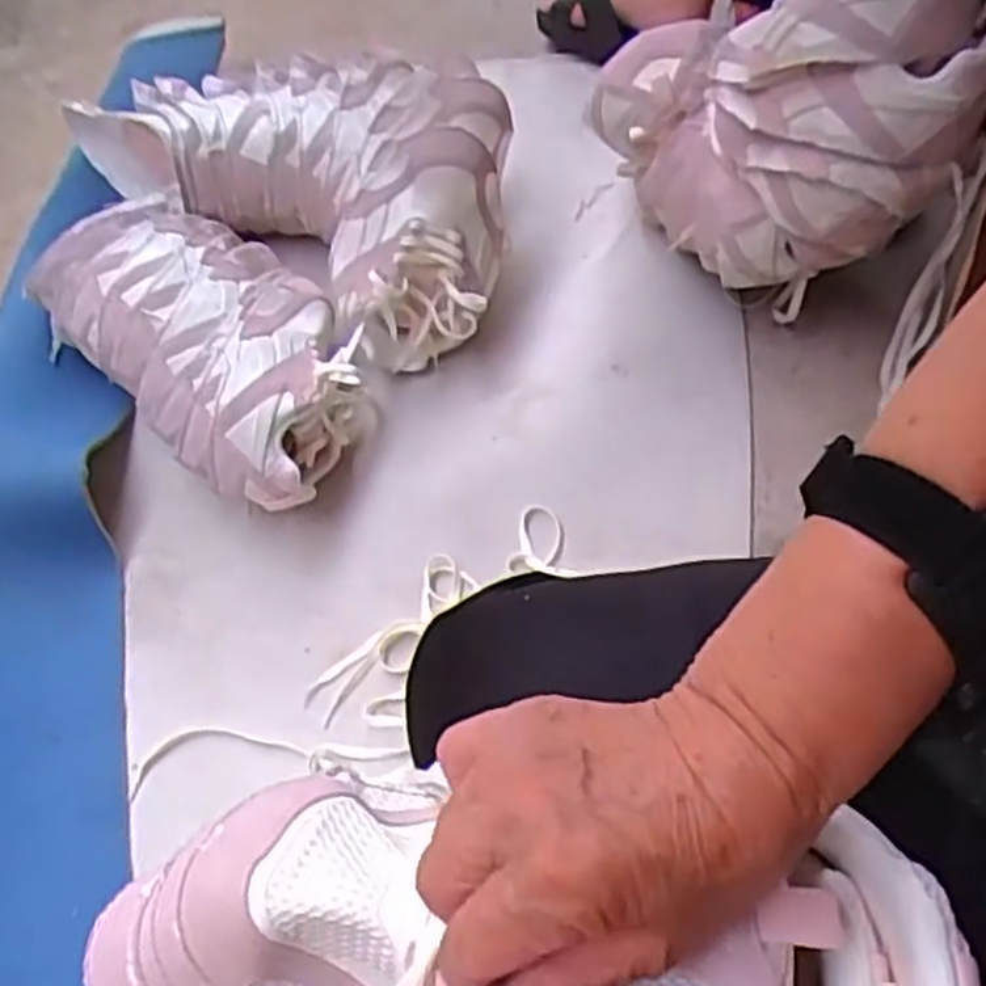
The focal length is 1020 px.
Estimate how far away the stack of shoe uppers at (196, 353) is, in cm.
93.6
